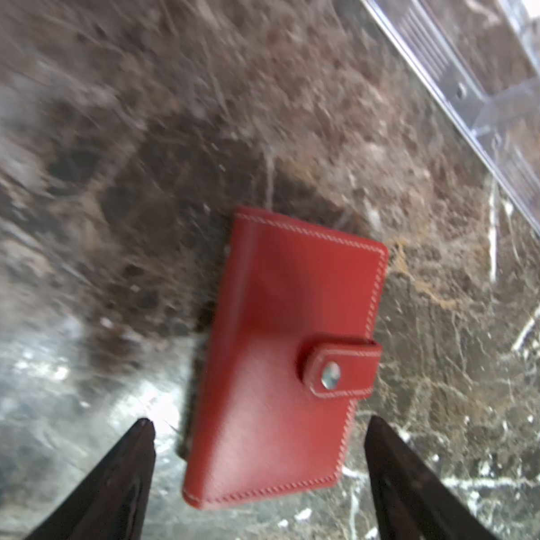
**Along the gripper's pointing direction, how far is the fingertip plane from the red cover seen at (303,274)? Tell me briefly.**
36 millimetres or so.

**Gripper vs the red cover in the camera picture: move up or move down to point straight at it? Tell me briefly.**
That's a move up.

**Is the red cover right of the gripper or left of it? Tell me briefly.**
Right, as far as I can tell.

